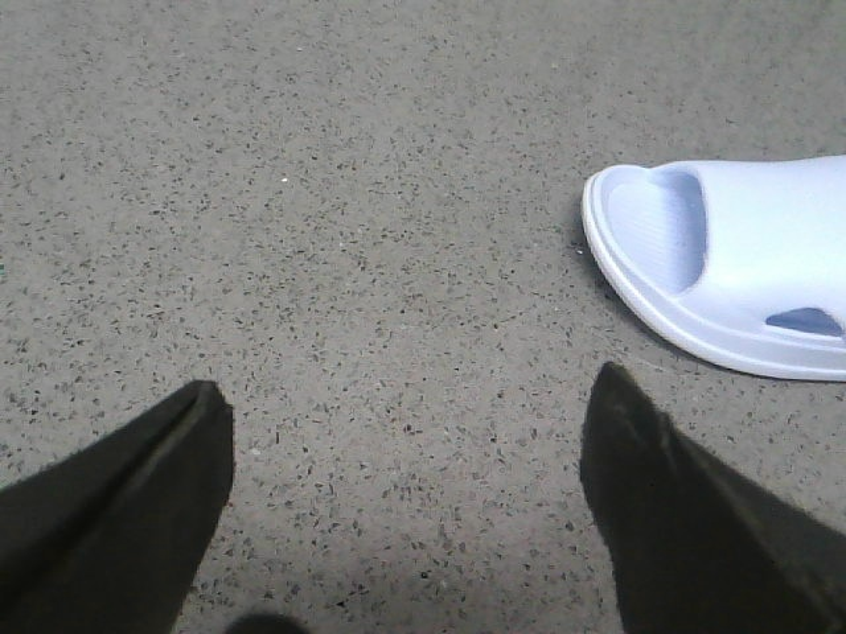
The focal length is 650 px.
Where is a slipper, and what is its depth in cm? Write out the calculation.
Pixel: (723, 251)
Edges: (714, 161), (714, 362)
Size in the image = 362 - 161 = 201 px
Real size ≈ 9.2 cm
Depth = focal length * real size / size in the image = 650 * 9.2 / 201 = 29.8 cm
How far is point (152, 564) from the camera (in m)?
0.084
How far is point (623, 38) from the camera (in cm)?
43.1
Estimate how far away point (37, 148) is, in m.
0.308
